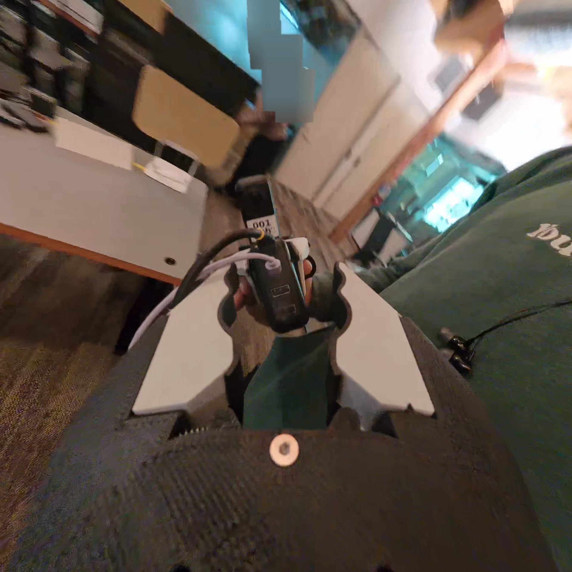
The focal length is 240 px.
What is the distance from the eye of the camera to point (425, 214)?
15.848 feet

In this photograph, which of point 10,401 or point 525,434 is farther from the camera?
point 10,401

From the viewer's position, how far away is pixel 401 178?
497.5 cm

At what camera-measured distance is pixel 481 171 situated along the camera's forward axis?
4.087 meters

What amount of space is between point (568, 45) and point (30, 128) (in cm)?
332.1

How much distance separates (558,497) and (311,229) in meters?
3.980

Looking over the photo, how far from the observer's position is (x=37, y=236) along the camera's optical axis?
581 mm

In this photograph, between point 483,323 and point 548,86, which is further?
point 548,86

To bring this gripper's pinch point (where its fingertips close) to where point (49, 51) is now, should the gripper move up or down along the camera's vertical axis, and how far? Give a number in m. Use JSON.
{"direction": "up", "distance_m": 0.956}

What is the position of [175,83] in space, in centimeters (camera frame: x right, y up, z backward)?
(-37.9, 69.6, -82.7)

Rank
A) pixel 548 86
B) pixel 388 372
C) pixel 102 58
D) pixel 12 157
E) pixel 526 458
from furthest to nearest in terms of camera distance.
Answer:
pixel 548 86 > pixel 102 58 > pixel 12 157 > pixel 526 458 > pixel 388 372

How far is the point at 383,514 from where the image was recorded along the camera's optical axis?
1.65 inches

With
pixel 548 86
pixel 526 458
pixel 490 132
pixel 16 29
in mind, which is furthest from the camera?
pixel 490 132

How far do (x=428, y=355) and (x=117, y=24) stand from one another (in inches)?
72.34

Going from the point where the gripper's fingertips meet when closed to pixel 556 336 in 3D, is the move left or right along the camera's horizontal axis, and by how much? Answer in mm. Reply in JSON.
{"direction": "right", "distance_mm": 178}

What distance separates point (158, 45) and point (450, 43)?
447.7 centimetres

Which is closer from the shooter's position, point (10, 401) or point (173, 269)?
point (173, 269)

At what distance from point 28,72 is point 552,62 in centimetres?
418.6

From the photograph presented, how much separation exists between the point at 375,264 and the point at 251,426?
8.201 ft

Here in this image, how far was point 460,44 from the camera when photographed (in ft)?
10.228

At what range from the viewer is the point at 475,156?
13.538ft

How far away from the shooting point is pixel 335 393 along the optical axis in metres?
0.077

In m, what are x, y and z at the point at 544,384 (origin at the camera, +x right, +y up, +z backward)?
(0.159, -0.061, -0.148)

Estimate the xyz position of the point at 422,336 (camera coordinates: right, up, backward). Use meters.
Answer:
(0.048, -0.018, -0.084)

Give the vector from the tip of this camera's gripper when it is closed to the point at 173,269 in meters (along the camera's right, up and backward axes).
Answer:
(-0.352, 0.037, -0.599)

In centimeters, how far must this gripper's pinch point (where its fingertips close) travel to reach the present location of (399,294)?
18.4

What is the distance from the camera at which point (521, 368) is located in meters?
0.160
